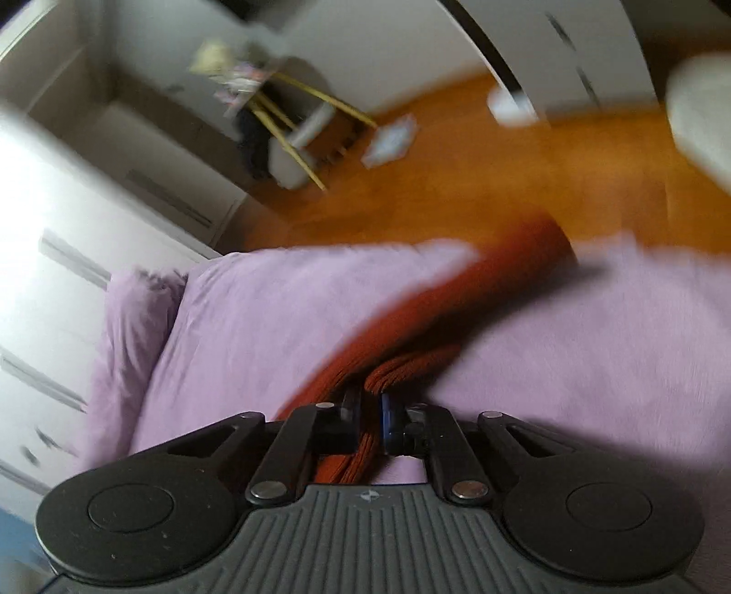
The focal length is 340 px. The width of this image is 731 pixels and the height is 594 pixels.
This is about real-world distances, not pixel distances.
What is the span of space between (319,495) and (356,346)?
0.10m

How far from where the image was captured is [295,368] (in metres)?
0.24

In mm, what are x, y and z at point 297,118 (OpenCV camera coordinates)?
(-418, -1111, 1727)

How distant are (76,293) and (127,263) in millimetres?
377

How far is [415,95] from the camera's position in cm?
140.9

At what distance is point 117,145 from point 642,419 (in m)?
3.75

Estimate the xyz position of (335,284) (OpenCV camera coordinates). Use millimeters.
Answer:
(-28, -21, 278)

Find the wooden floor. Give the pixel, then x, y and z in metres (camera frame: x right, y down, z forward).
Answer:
(502, 173), at (0.382, -0.391, 0.872)

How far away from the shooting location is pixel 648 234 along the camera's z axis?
51.3 cm

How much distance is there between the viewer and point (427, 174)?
1.12 metres

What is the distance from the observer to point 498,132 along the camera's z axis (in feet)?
3.18

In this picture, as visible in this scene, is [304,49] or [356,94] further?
[356,94]

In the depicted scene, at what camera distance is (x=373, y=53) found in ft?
4.04

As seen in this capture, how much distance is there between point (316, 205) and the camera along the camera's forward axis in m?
1.68

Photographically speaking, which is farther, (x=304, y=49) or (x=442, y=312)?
(x=304, y=49)

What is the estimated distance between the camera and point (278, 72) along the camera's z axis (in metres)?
1.44

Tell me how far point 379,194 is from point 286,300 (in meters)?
1.08

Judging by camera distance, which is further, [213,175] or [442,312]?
[213,175]
